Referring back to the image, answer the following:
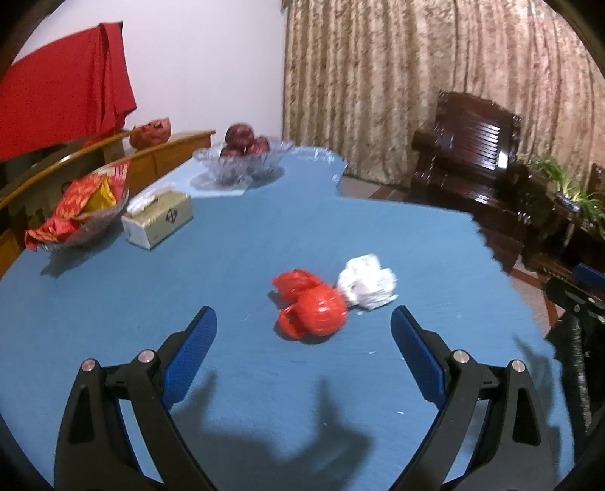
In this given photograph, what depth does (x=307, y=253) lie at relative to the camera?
1.054 feet

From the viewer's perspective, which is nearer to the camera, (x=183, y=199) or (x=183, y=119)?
(x=183, y=199)

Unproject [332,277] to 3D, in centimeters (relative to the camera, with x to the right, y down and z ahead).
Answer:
(3.4, 3.6, 28.2)

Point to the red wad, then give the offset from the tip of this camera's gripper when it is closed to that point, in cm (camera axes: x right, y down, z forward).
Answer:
(311, 308), offset (0.7, 1.8, 6.8)

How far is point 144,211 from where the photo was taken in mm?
316

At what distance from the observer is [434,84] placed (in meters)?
1.30

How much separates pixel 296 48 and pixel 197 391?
2.69 m

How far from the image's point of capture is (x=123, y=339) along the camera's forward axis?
0.19 m

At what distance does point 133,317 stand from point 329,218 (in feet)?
1.11

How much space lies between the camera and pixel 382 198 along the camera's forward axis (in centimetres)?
175.1

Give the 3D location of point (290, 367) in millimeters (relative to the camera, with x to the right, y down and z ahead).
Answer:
(-13, 106, 186)

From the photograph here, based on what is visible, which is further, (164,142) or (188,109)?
(188,109)

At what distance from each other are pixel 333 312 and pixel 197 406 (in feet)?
0.49

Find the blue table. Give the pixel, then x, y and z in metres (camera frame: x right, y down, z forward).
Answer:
[113,302], at (-0.259, 0.074, 0.229)

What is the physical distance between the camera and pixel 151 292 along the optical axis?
0.825 ft

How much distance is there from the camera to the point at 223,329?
0.715 ft

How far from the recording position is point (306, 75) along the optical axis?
1859mm

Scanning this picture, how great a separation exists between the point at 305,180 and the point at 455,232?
0.37 meters

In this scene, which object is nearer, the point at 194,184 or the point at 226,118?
the point at 194,184
